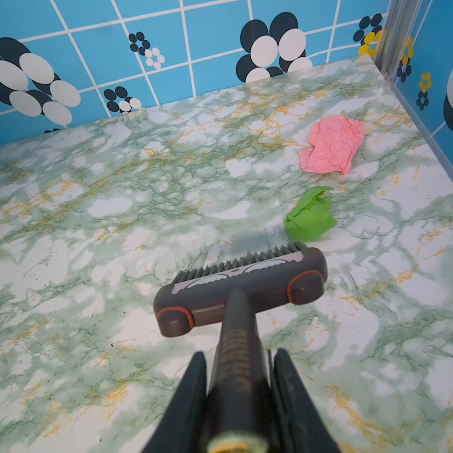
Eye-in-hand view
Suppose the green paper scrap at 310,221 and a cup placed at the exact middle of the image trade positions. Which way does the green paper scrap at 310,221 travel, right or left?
left
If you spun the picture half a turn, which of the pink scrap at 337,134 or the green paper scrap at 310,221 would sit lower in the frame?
the pink scrap
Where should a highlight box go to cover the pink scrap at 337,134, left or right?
right
